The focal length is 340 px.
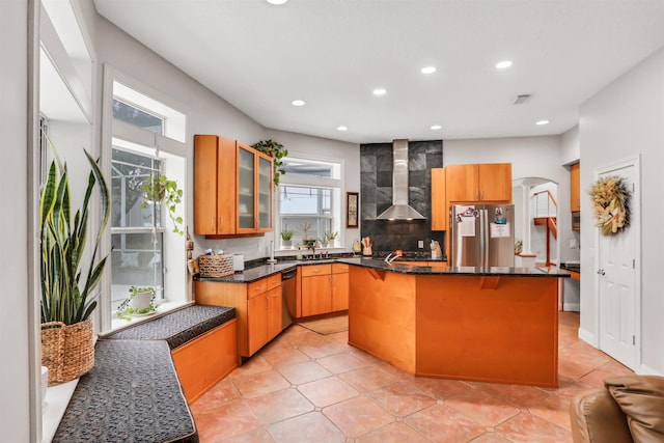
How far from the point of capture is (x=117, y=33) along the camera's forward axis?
252 cm

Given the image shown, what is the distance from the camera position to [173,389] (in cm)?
163

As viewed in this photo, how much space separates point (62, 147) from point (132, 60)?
3.13 feet

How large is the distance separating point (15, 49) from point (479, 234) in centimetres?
512

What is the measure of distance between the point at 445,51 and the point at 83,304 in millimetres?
3113

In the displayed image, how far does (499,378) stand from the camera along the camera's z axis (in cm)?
294

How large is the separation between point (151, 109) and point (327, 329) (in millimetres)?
3214

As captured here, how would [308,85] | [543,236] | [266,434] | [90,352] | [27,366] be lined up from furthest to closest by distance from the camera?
[543,236]
[308,85]
[266,434]
[90,352]
[27,366]

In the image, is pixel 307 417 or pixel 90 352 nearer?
pixel 90 352

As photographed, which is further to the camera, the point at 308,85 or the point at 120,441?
the point at 308,85

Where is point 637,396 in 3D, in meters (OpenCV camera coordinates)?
(0.95, 0.55, 1.06)

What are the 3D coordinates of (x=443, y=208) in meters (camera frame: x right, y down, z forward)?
(1.82, -0.22, 5.55)

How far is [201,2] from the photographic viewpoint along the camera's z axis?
7.33 feet

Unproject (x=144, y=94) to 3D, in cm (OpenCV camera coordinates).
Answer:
(-153, -103, 278)

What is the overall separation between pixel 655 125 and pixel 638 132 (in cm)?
20

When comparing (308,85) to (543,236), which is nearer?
(308,85)

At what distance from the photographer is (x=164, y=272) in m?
3.27

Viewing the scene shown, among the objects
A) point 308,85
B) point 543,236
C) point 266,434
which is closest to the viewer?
point 266,434

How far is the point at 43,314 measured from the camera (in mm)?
1651

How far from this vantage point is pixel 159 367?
1881 millimetres

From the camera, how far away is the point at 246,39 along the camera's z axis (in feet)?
8.80

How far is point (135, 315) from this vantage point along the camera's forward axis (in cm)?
273

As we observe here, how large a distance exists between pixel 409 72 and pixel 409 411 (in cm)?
293
